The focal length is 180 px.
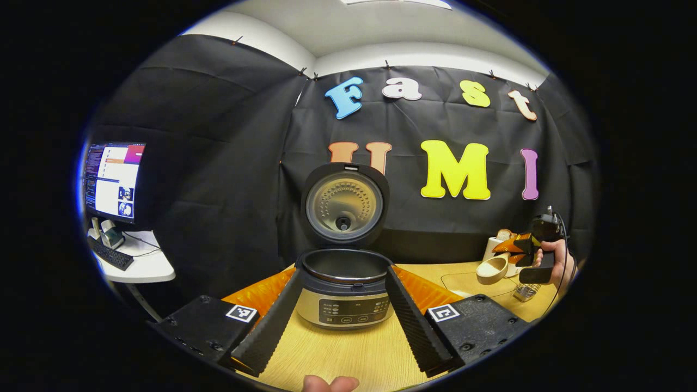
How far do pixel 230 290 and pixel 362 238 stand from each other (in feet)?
2.528

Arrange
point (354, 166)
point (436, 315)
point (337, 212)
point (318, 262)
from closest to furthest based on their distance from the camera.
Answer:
point (436, 315)
point (318, 262)
point (354, 166)
point (337, 212)

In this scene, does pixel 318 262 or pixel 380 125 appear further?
pixel 380 125

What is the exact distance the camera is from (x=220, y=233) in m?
0.615

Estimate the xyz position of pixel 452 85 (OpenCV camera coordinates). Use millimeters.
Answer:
(590, -719, 635)

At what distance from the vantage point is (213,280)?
0.546 metres

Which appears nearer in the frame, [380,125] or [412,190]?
[412,190]

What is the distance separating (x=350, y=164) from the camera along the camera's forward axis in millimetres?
380

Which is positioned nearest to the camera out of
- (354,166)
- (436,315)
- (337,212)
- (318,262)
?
(436,315)

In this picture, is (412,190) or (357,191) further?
(412,190)

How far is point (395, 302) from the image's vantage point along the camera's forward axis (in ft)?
0.347

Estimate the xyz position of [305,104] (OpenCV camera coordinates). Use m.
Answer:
(-0.270, -0.672, 0.925)

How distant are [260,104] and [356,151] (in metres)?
0.621

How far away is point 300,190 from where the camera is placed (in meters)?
0.836

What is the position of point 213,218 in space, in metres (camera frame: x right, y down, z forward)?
(-0.600, 0.105, 0.594)

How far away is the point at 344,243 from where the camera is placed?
0.427 metres

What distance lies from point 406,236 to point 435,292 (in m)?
0.650

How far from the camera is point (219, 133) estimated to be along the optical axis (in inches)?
23.03

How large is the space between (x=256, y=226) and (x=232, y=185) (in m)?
0.258

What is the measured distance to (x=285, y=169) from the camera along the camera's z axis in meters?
0.856

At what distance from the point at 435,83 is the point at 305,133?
0.834 metres

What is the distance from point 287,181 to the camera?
0.857 meters

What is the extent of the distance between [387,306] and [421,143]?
73.7 cm
